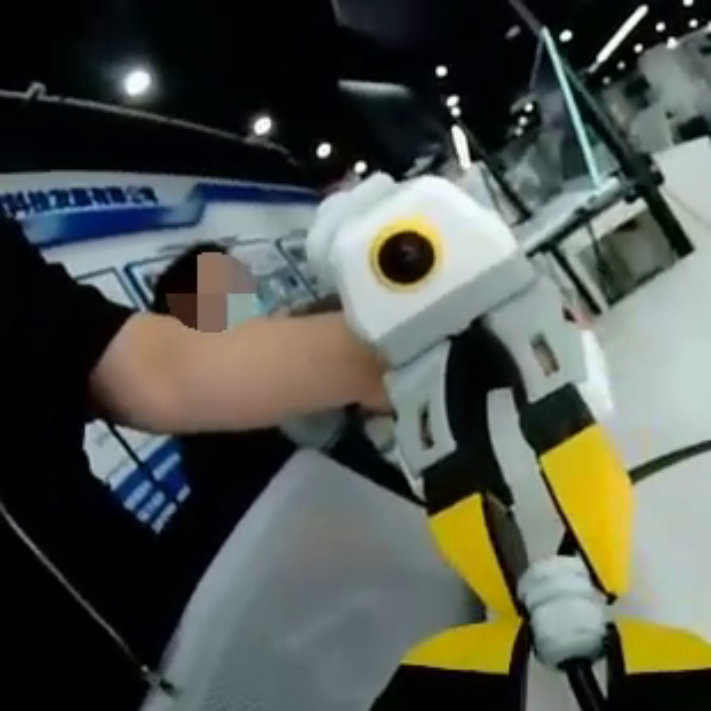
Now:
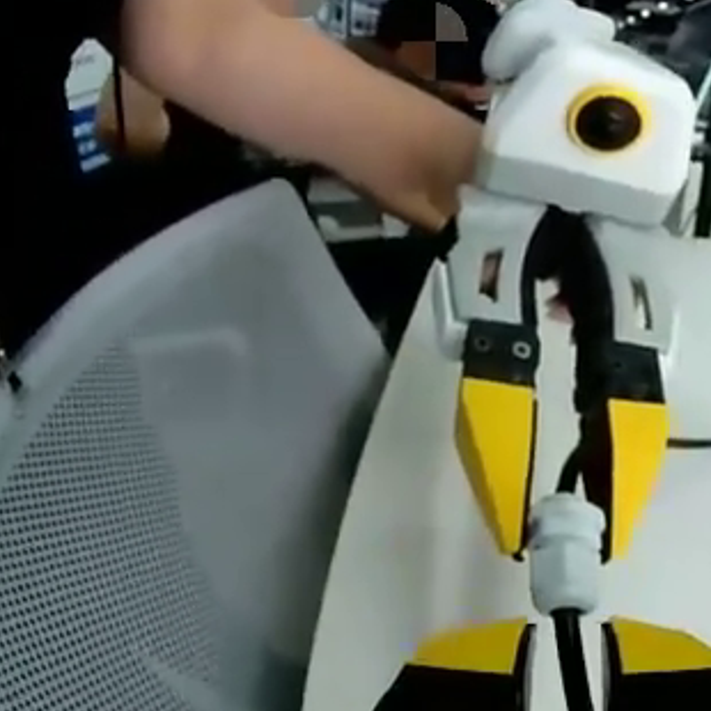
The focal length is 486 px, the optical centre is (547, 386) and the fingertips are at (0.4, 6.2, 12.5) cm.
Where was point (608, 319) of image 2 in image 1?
[522, 390]
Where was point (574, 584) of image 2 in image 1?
[561, 638]
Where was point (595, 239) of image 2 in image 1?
[493, 333]
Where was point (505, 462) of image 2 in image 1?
[481, 567]
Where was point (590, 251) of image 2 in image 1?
[494, 344]
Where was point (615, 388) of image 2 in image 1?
[543, 443]
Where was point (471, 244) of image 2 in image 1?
[406, 414]
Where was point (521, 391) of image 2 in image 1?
[471, 499]
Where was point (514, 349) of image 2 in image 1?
[464, 470]
